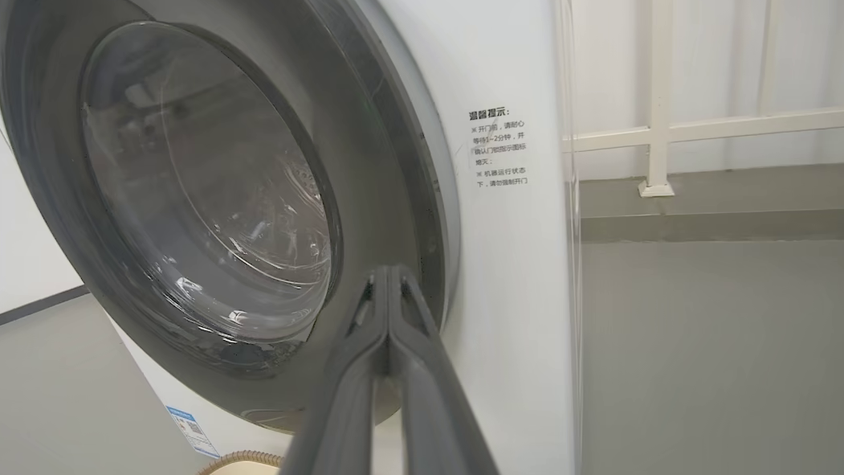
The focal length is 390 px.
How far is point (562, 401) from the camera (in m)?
0.27
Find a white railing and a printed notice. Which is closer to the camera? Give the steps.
White railing: at (654, 136), depth ≈ 85.0 cm
Printed notice: at (498, 149), depth ≈ 21.2 cm
Comparison: 21.2 < 85.0
Closer: printed notice
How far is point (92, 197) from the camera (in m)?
0.40
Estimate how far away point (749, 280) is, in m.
0.71
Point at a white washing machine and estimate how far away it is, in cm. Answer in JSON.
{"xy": [276, 85], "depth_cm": 21.2}
